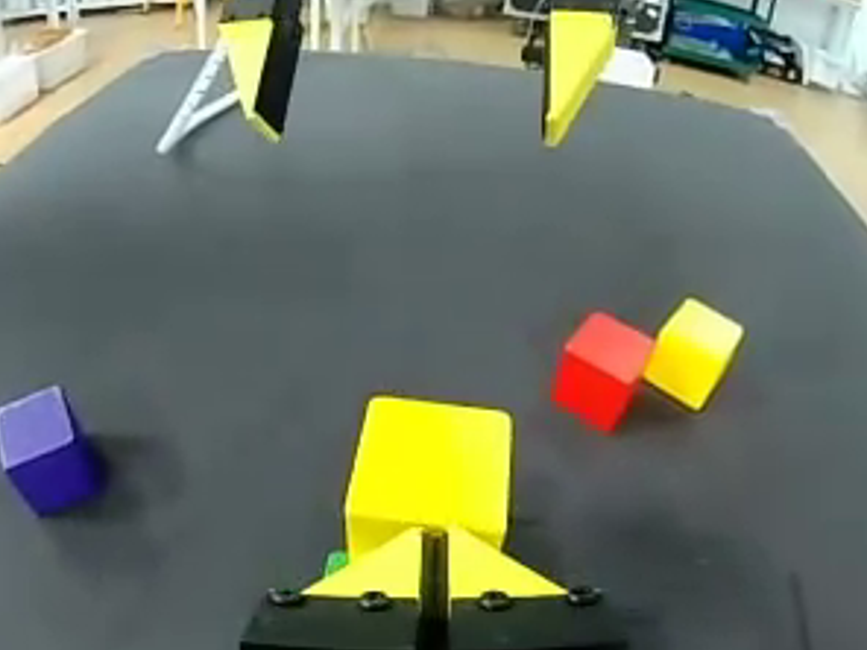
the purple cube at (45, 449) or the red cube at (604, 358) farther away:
red cube
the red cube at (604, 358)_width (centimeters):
3
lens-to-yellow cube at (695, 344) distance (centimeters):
25
